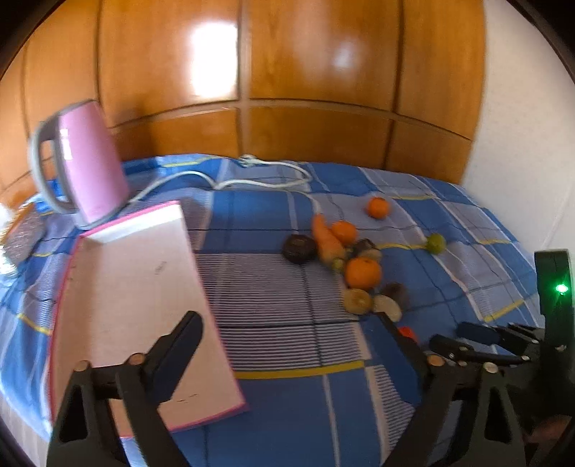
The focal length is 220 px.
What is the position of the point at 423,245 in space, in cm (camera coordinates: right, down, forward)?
(21.8, -0.6, 30.1)

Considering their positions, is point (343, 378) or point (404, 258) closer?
point (343, 378)

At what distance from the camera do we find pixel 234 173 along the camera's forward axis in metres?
0.449

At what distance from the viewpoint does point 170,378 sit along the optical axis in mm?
68

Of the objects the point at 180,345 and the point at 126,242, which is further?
the point at 126,242

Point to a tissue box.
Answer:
(23, 237)

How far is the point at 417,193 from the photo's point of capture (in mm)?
443

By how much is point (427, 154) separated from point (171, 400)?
789 mm

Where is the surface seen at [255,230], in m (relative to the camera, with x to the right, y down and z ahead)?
(-0.042, -0.027, 0.309)

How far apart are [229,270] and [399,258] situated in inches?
8.83

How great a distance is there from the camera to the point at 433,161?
55.2 centimetres

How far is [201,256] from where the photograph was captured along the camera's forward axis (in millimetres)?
264

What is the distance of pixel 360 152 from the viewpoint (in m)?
0.529

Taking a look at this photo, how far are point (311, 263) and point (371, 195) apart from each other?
22.9 centimetres

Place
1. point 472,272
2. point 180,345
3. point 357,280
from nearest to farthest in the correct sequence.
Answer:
point 180,345
point 357,280
point 472,272

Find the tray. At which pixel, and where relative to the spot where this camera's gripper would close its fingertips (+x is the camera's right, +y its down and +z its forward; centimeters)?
[129, 295], offset (-17.8, 1.7, 7.4)

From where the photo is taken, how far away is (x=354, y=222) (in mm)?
336

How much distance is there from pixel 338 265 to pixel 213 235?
0.173 m

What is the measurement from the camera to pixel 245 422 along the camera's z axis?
0.415 ft
